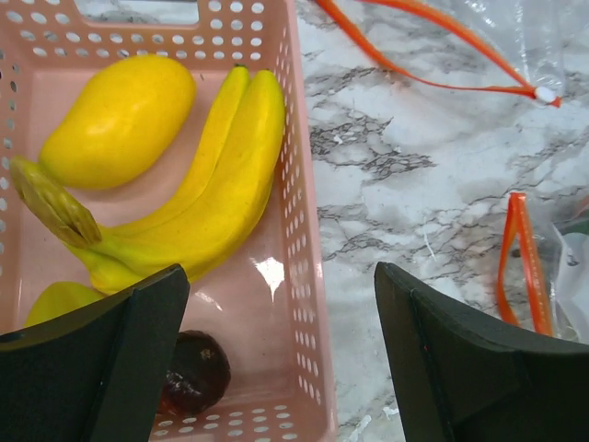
**Gripper shoves the yellow banana near (199, 238) sideways, camera view: which way does it go, right or left?**
left

**To drag a cursor across this photo from the orange zip near (512, 89) to the yellow banana near (199, 238), which way would you move the mouse, right or left?**
left

**If the left and right halves of the photo were swapped, would the orange zip near (512, 89) end up in the left half?**
yes

